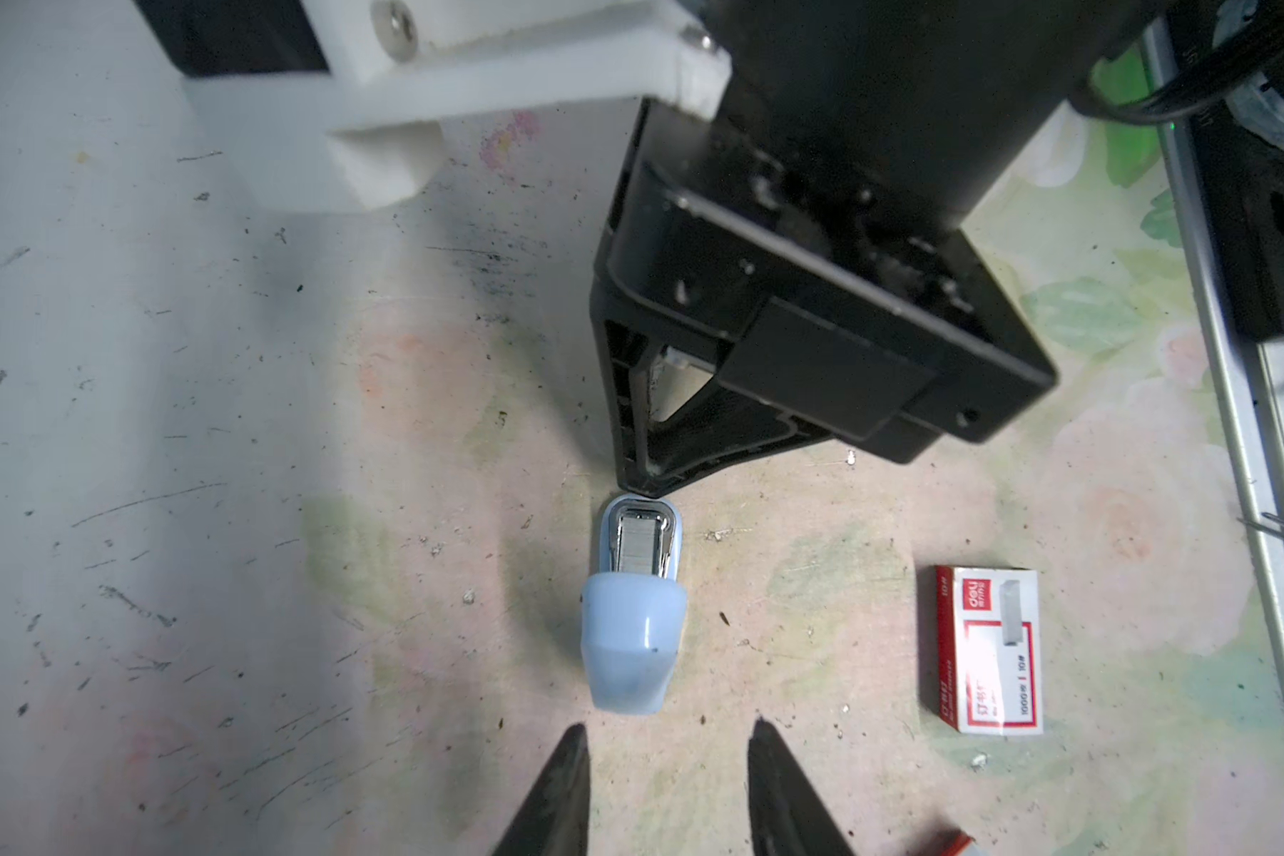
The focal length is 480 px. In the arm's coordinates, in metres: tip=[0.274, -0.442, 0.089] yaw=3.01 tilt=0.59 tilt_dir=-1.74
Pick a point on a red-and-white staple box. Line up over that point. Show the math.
Red-and-white staple box: at (990, 651)
Going straight down, the gripper lands at: (658, 692)
Error right in the image ≈ 0.114 m
Error up in the image ≈ 0.001 m
Image right, in the arm's axes = (cos(yaw), sin(yaw)) = (cos(3.01), sin(3.01)) = (-0.991, 0.131)
Image up, in the arm's axes = (-sin(yaw), cos(yaw)) = (-0.131, -0.991)
Move = error right × image right + error up × image up = 0.114 × (-0.991, 0.131) + 0.001 × (-0.131, -0.991) = (-0.113, 0.014) m
Target = tip + move = (0.274, -0.442) + (-0.113, 0.014) = (0.161, -0.428) m
Distance to move = √((-0.113)² + 0.014²) = 0.114 m
Lined up before moving (within 0.02 m)? 0.114 ≥ 0.02, so no
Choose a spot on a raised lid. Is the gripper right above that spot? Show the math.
Raised lid: at (633, 651)
Going straight down, the gripper lands at: (658, 692)
Error right in the image ≈ -0.006 m
Error up in the image ≈ 0.010 m
Image right, in the arm's axes = (cos(yaw), sin(yaw)) = (cos(3.01), sin(3.01)) = (-0.991, 0.131)
Image up, in the arm's axes = (-sin(yaw), cos(yaw)) = (-0.131, -0.991)
Move = error right × image right + error up × image up = -0.006 × (-0.991, 0.131) + 0.010 × (-0.131, -0.991) = (0.005, -0.011) m
Target = tip + move = (0.274, -0.442) + (0.005, -0.011) = (0.279, -0.453) m
Distance to move = √(0.005² + (-0.011)²) = 0.012 m
Lined up (within 0.02 m)? 0.012 < 0.02, so yes
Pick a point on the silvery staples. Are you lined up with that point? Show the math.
Silvery staples: at (643, 545)
Going straight down, the gripper lands at: (658, 692)
Error right in the image ≈ -0.004 m
Error up in the image ≈ 0.035 m
Image right, in the arm's axes = (cos(yaw), sin(yaw)) = (cos(3.01), sin(3.01)) = (-0.991, 0.131)
Image up, in the arm's axes = (-sin(yaw), cos(yaw)) = (-0.131, -0.991)
Move = error right × image right + error up × image up = -0.004 × (-0.991, 0.131) + 0.035 × (-0.131, -0.991) = (-0.001, -0.035) m
Target = tip + move = (0.274, -0.442) + (-0.001, -0.035) = (0.273, -0.477) m
Distance to move = √((-0.001)² + (-0.035)²) = 0.035 m
Lined up (within 0.02 m)? 0.035 ≥ 0.02, so no
